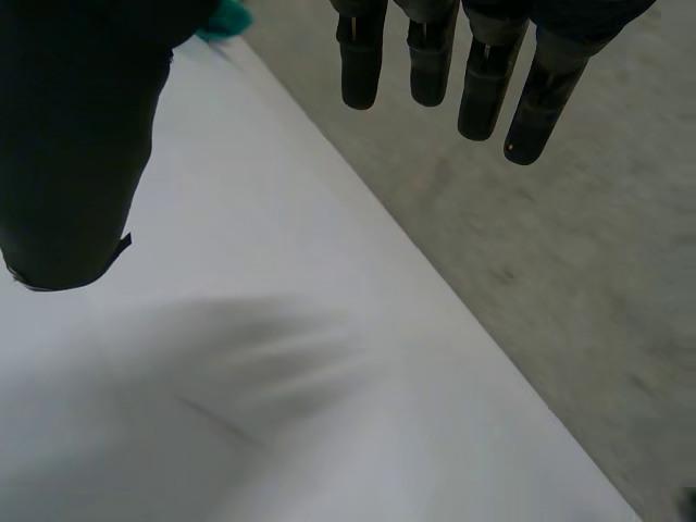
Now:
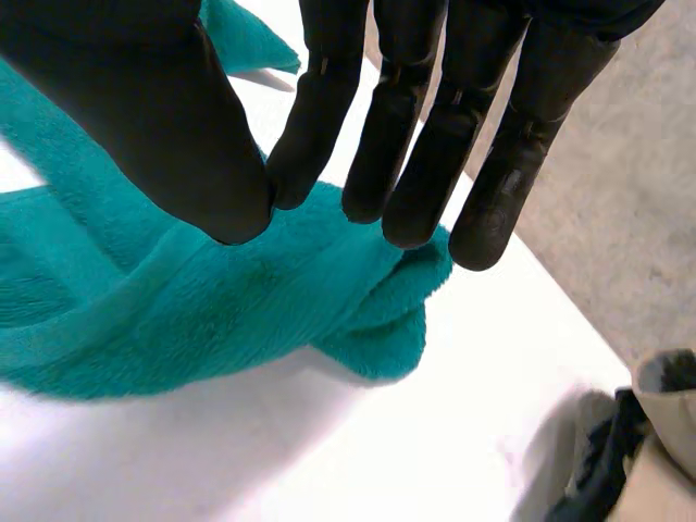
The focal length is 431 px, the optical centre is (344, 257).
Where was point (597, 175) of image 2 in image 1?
[570, 277]
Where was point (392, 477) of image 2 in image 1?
out of view
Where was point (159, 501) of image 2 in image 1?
out of view
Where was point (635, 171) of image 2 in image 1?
[607, 275]
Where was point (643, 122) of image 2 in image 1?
[610, 228]
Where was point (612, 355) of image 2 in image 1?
[600, 473]
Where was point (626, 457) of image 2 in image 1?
out of view
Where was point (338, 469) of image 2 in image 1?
out of view
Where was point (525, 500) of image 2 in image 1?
out of view
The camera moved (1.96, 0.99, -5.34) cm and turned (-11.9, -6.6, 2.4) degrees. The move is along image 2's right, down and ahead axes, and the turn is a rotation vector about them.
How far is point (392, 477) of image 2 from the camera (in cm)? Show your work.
Same point in image 1: out of view, so can't triangulate
Estimated depth ≈ 23.7 cm
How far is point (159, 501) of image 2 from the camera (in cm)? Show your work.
Same point in image 1: out of view, so can't triangulate
Estimated depth ≈ 16.6 cm
